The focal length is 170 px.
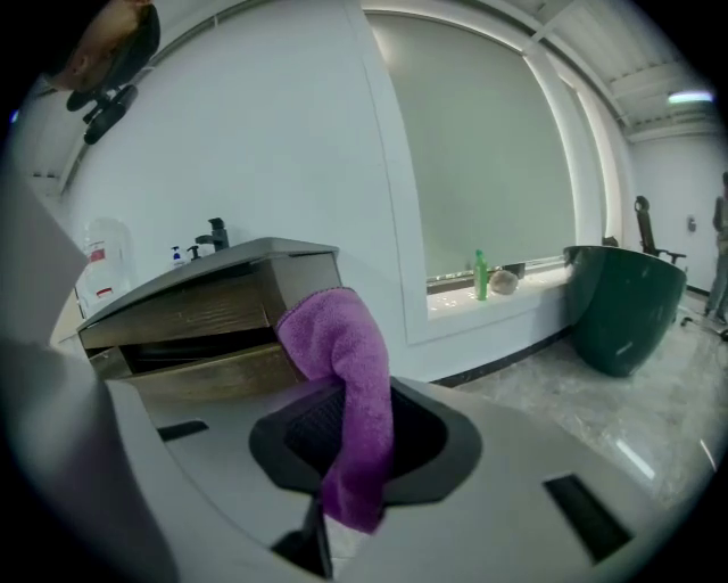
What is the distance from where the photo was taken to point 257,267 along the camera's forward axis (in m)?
0.12

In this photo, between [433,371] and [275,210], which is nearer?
[275,210]

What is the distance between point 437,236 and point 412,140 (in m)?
0.46

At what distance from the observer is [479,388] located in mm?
735

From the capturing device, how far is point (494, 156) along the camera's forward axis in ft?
2.12

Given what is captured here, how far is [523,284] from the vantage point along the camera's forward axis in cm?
80.3

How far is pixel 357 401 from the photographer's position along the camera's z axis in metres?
0.09

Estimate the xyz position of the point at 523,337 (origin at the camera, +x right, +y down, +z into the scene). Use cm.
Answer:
(88.8, 25.1, 75.1)

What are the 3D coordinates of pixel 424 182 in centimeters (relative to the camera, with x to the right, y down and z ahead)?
(26.0, -48.7, 66.3)

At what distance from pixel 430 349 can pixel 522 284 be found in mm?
713

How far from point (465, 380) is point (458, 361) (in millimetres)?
162

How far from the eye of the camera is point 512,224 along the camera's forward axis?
750 millimetres

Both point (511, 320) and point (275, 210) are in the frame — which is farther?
point (511, 320)

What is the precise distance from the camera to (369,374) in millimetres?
87

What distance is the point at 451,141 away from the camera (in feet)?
2.03

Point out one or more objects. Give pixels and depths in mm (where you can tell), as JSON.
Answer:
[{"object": "dark green tub", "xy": [620, 302]}, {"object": "green bottle", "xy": [481, 276], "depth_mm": 719}, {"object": "cloth", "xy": [348, 375], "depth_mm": 89}]

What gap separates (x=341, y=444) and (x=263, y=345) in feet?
0.35

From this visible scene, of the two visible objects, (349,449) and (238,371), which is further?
(238,371)
